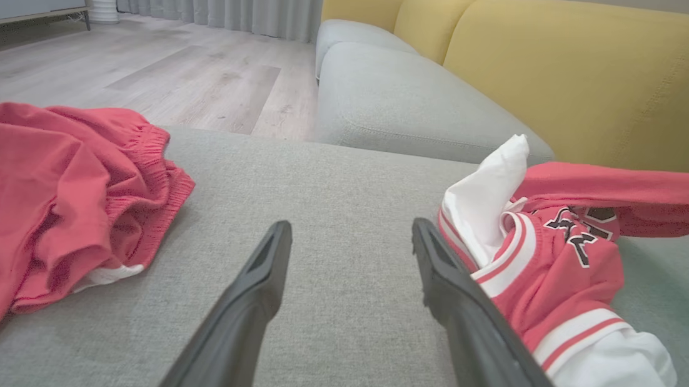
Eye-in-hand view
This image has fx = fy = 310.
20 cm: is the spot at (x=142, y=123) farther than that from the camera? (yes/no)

yes

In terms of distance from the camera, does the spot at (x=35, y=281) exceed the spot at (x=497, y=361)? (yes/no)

yes

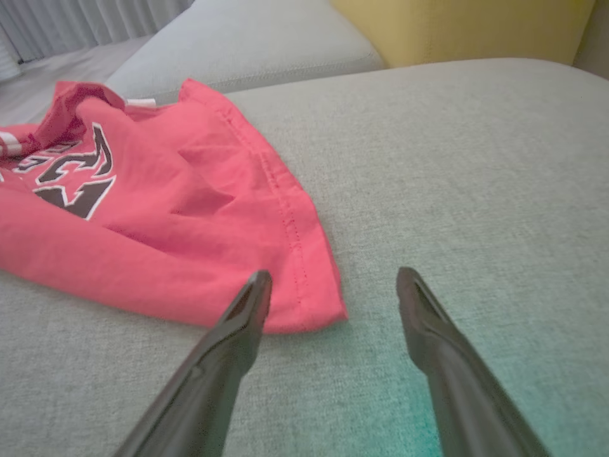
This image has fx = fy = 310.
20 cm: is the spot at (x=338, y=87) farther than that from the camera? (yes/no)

yes

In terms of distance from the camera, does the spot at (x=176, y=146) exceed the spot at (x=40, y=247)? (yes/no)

yes

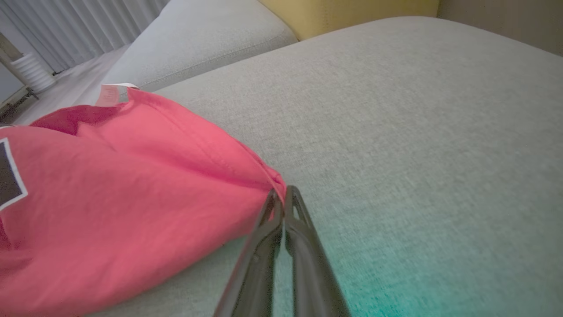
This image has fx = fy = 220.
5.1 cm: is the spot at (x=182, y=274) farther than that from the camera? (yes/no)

yes

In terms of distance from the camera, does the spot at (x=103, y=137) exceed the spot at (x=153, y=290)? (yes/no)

yes

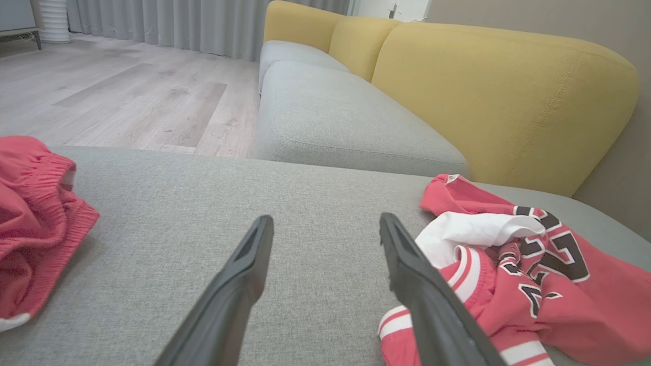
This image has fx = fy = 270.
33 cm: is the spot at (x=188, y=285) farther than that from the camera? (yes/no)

no

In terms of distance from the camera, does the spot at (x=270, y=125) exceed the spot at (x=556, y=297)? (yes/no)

yes

